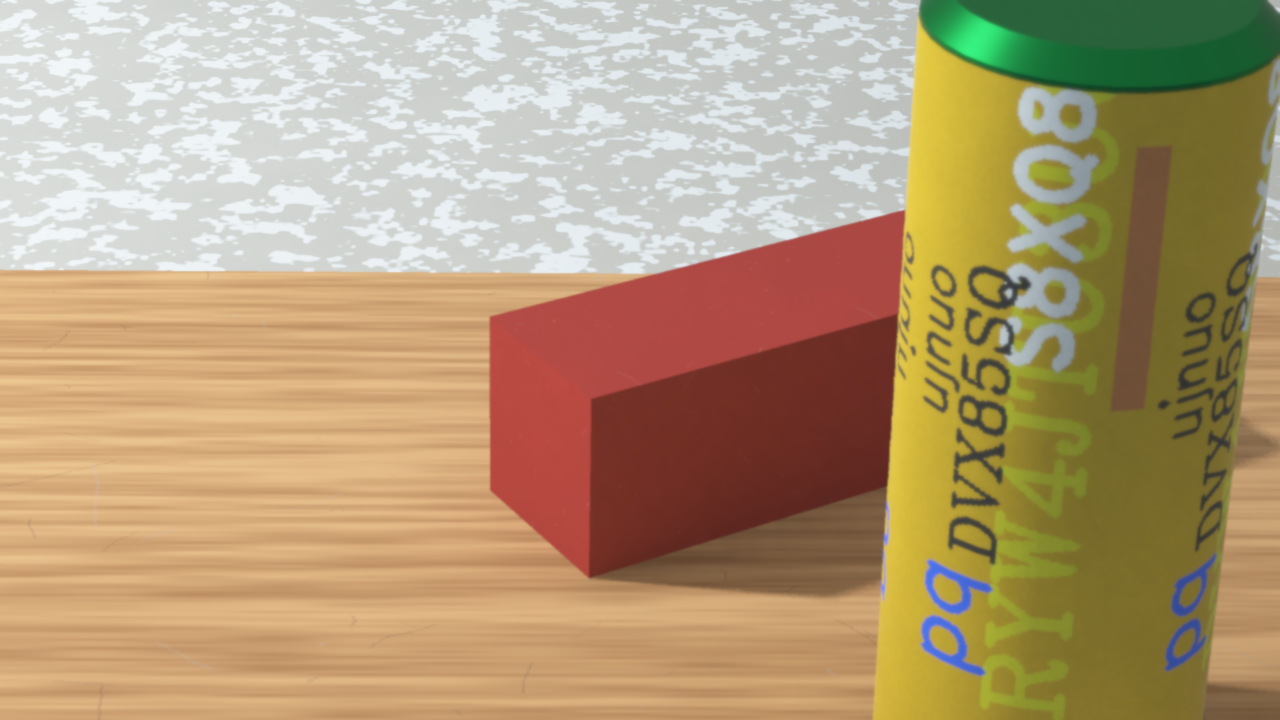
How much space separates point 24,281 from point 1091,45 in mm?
301

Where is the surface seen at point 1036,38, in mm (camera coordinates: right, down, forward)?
(55, -45, 434)

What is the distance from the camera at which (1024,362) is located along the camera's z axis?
45.2cm

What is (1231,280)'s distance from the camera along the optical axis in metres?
0.453

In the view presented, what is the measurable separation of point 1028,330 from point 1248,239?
3.5 centimetres

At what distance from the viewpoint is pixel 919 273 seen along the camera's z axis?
0.462 metres

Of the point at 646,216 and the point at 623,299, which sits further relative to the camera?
the point at 646,216

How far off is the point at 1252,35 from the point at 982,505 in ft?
0.264

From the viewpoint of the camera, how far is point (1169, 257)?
0.443 m

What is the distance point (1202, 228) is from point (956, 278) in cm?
3.6

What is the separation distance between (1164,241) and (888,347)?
0.452 ft

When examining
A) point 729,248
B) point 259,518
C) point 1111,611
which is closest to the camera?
point 1111,611

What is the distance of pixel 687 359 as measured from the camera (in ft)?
1.824

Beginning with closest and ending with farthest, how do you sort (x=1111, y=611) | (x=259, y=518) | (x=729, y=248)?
(x=1111, y=611) → (x=259, y=518) → (x=729, y=248)

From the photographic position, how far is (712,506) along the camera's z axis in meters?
0.569

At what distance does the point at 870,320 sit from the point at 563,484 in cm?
6.4

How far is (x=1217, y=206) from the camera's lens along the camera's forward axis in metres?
0.443

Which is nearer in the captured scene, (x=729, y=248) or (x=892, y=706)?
(x=892, y=706)

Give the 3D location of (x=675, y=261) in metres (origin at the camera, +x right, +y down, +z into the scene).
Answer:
(0.008, -0.021, 0.676)

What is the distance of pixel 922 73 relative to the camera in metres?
0.452

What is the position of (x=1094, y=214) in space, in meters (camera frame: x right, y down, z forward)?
(0.064, -0.020, 0.439)

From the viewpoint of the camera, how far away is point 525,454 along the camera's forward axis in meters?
0.570
